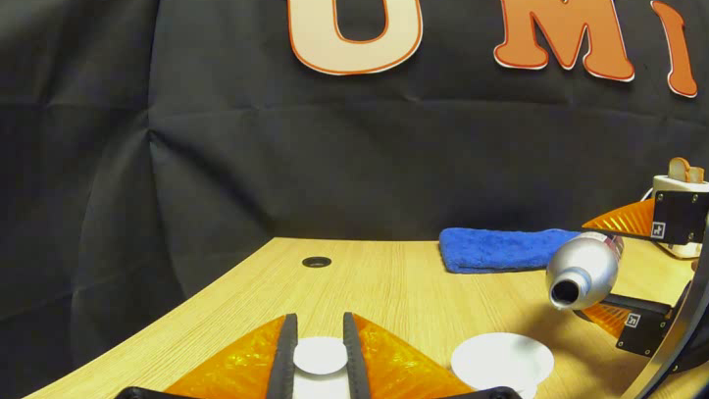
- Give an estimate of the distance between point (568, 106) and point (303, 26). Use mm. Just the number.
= 592
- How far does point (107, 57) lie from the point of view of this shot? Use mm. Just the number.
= 410
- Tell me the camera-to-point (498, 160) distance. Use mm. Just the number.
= 602
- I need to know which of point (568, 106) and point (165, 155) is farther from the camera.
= point (165, 155)
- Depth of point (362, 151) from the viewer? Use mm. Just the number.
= 650
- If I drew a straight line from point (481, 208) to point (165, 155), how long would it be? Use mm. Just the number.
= 715
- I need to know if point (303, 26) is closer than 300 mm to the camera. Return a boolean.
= false
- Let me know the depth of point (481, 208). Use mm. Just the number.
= 645
